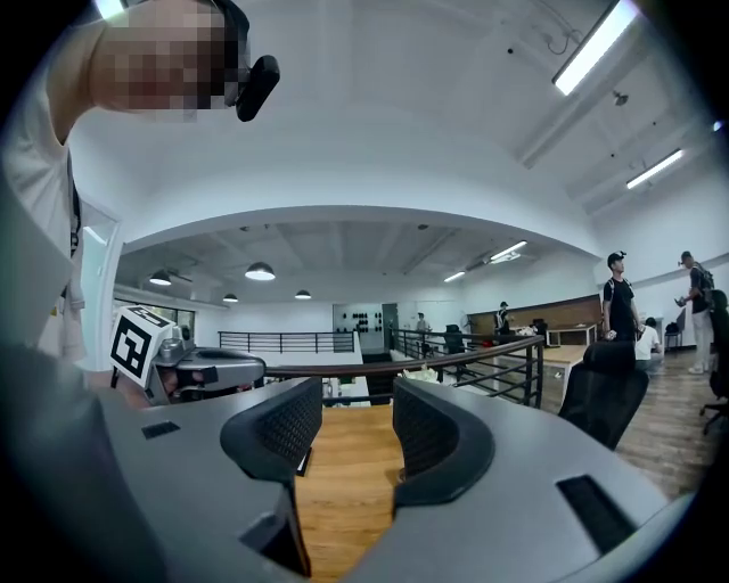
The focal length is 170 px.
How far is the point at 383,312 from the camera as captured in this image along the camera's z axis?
273.84 inches

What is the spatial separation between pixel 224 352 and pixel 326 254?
210.04 inches

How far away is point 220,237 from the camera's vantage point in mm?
3447

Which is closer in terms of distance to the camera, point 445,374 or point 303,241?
point 445,374

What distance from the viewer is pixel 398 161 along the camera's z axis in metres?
1.389

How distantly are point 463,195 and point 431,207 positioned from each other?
0.460m

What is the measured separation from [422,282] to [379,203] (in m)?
6.048

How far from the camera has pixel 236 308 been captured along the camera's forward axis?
20.238 feet

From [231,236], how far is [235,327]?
431.8 cm

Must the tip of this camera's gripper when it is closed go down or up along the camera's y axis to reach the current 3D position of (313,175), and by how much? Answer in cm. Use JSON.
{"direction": "up", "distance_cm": 102.6}

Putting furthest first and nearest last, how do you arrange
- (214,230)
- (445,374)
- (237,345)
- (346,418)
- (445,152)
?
(237,345) → (445,374) → (445,152) → (214,230) → (346,418)

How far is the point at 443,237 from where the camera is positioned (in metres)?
4.178

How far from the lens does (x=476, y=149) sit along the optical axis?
5.268ft

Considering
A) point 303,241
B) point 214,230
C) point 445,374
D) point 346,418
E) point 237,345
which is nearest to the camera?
point 346,418

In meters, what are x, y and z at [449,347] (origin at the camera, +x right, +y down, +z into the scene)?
(1.817, 1.169, 3.286)

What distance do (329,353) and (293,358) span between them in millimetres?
1458

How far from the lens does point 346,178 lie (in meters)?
1.282

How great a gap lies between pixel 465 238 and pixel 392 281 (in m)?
3.238

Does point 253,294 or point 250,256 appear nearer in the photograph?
point 250,256

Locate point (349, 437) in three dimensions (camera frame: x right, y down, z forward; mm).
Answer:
(-58, 649, 631)

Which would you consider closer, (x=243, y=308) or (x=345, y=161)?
(x=345, y=161)

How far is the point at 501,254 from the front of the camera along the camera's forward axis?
3.845m

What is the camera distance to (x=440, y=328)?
6575mm

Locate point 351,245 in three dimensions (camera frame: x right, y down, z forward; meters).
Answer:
(-0.314, -1.345, 4.864)

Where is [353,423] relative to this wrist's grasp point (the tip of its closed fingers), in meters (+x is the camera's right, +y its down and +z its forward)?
(-0.037, 0.615, 0.648)

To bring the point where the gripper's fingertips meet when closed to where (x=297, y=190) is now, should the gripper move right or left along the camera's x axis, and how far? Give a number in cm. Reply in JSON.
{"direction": "left", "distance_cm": 50.8}

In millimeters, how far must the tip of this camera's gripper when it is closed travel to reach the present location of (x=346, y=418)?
940
